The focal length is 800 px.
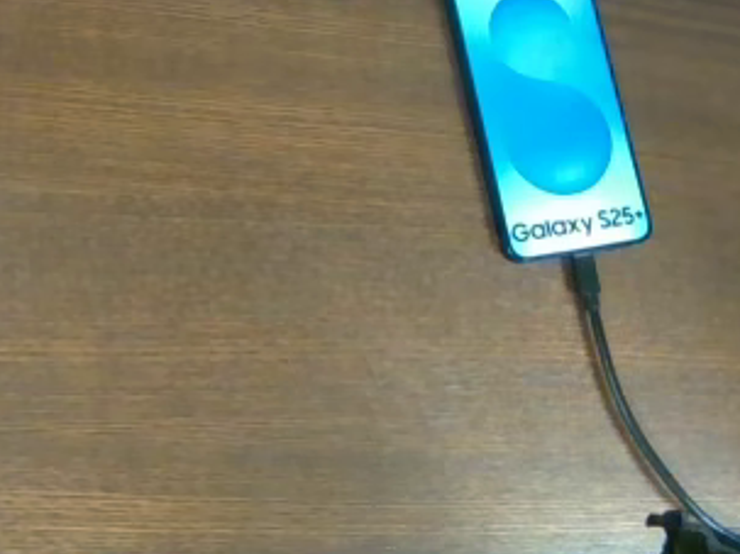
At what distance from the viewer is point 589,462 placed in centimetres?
36.7

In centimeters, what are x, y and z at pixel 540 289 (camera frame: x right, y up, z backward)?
(7.7, -0.6, -37.5)

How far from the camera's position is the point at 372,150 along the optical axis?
36.4 cm

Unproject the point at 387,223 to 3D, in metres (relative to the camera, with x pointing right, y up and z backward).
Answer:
(0.006, 0.024, -0.359)

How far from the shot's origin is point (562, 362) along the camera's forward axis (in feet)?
1.220

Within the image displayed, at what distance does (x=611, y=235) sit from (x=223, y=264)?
18.2cm

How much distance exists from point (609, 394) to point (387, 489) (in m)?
0.115

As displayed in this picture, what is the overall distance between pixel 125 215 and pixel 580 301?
0.210 meters

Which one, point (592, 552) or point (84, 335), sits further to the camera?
point (592, 552)

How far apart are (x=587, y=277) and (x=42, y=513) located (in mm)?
260

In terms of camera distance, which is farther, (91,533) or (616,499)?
(616,499)

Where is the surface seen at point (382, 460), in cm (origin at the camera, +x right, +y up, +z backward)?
(0.4, -7.8, -33.9)

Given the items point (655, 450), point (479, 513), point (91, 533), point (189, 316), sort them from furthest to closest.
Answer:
1. point (655, 450)
2. point (479, 513)
3. point (189, 316)
4. point (91, 533)

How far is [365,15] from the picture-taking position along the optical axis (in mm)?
376

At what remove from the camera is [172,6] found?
34.9 cm

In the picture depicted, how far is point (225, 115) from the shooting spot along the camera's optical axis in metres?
0.346

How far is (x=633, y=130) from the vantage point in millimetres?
406

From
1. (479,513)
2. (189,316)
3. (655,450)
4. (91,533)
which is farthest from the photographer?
(655,450)

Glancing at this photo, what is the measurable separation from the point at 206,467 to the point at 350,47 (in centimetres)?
20.0

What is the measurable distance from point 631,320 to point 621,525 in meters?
0.094

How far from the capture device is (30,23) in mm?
328

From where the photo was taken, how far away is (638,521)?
14.51 inches

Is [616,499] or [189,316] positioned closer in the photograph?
[189,316]
